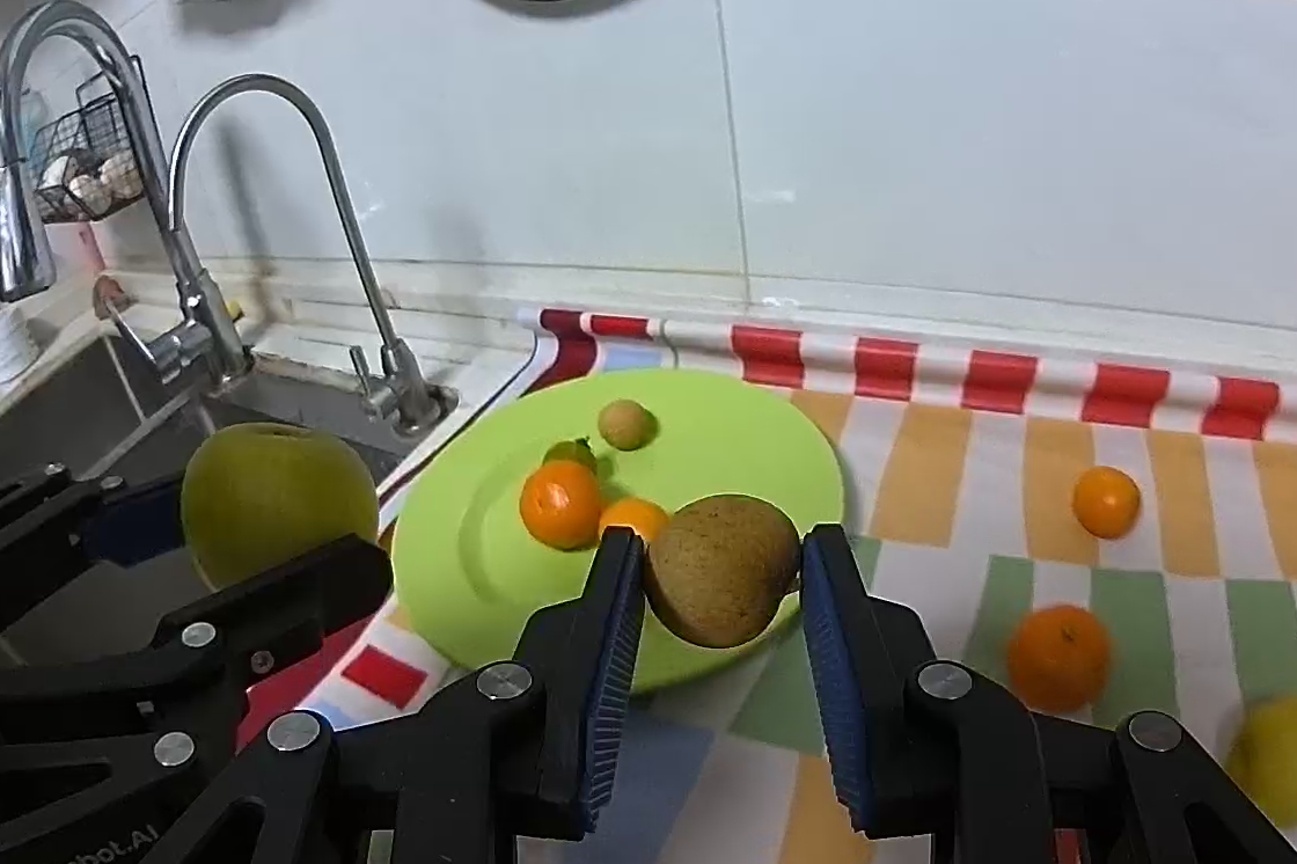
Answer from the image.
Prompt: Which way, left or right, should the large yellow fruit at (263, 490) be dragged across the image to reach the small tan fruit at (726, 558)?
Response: Right

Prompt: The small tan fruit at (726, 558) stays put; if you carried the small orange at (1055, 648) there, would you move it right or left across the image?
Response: Left

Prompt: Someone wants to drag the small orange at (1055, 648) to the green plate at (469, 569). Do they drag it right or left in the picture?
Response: Left

